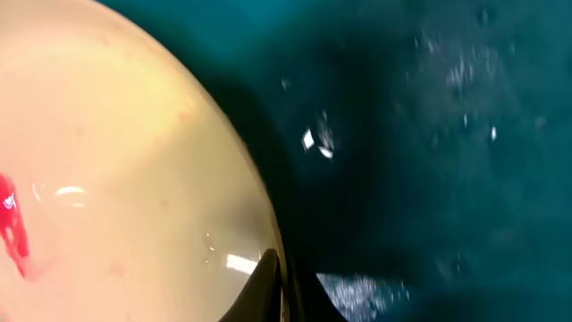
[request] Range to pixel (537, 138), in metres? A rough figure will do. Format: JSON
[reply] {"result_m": 0.07}
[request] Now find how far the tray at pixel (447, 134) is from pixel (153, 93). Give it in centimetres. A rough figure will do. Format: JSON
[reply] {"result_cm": 9}
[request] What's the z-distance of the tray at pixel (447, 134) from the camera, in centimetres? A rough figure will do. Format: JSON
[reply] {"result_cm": 8}
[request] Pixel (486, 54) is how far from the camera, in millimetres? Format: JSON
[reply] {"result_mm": 72}
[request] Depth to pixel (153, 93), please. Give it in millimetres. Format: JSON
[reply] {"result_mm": 94}
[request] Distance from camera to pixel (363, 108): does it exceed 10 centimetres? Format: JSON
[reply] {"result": false}
